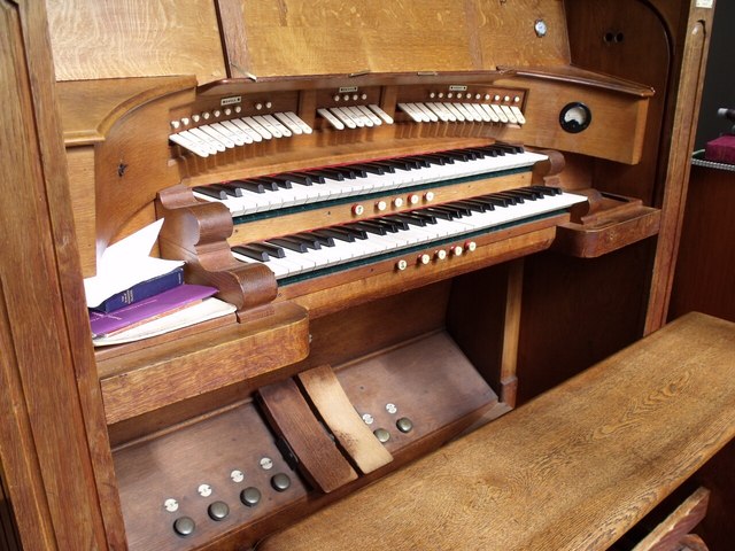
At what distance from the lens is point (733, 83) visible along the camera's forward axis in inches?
148

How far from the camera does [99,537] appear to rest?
4.29 feet

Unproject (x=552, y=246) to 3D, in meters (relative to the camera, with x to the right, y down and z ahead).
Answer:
(0.60, -0.10, 2.35)

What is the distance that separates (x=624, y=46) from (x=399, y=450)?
161 centimetres

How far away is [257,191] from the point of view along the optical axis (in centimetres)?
173

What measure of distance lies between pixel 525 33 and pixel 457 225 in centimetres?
93

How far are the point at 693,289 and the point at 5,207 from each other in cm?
264

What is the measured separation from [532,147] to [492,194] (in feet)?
1.24

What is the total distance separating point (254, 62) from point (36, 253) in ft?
2.78

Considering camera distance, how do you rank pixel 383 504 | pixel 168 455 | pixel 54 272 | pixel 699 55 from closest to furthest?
1. pixel 54 272
2. pixel 383 504
3. pixel 168 455
4. pixel 699 55

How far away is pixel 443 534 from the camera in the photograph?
130 cm

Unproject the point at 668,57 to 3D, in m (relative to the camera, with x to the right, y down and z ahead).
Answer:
(1.01, -0.73, 2.42)

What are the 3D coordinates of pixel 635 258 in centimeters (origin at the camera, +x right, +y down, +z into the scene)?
(99, -6, 265)

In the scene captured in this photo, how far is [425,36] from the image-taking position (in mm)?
2137

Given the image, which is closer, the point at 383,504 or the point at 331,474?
the point at 383,504

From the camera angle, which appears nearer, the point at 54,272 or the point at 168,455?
the point at 54,272

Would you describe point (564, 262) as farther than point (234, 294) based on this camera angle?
Yes

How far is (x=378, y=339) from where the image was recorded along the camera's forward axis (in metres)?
2.60

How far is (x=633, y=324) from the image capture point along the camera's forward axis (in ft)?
8.77

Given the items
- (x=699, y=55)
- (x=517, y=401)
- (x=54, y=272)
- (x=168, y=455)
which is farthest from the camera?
(x=517, y=401)

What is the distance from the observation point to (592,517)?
4.40 feet

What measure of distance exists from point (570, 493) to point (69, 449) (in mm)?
929

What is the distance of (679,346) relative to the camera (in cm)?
203
